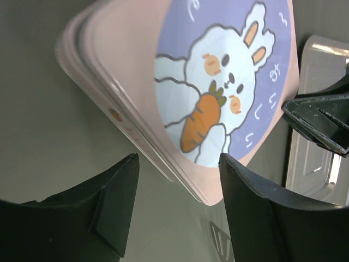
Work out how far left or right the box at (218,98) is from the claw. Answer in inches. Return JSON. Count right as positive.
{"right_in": 1.2}
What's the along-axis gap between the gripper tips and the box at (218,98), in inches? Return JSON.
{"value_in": 1.7}
